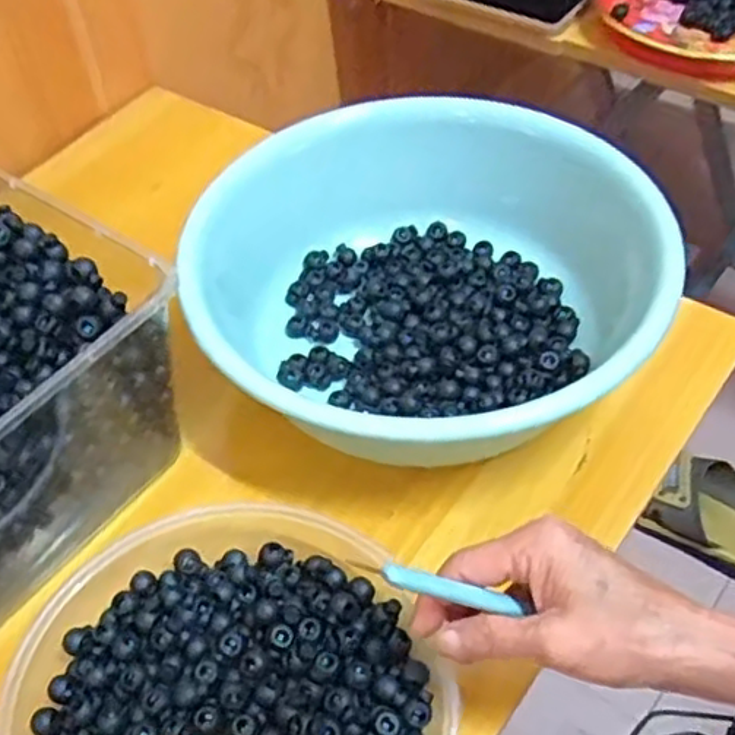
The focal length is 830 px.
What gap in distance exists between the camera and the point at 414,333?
58.2 cm

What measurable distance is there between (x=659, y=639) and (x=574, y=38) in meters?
0.670

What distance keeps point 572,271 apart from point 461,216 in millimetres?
95

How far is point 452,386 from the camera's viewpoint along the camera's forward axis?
54.7 centimetres

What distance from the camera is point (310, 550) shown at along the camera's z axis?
0.493m

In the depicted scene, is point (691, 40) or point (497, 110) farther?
point (691, 40)

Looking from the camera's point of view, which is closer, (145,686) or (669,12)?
(145,686)

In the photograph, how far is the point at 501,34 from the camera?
89.3 centimetres

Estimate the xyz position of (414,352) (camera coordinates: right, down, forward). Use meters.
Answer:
(0.031, -0.007, 0.571)

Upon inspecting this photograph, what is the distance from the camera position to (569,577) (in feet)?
1.140

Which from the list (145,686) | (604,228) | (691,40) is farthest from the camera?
(691,40)

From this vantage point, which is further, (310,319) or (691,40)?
(691,40)

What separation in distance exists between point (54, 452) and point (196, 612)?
4.58 inches

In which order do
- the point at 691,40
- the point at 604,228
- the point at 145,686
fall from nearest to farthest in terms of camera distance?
the point at 145,686 → the point at 604,228 → the point at 691,40

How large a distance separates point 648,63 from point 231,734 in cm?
68.8

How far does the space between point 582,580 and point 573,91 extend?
879 mm

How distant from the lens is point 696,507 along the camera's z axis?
39.29 inches

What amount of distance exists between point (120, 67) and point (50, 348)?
1.337 ft

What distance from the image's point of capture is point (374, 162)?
63.8 cm

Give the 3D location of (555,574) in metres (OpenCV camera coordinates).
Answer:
(0.080, 0.089, 0.350)

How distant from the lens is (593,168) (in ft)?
1.935

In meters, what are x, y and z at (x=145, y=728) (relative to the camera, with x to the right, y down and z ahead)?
(-0.114, 0.185, 0.402)

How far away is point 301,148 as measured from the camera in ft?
2.007
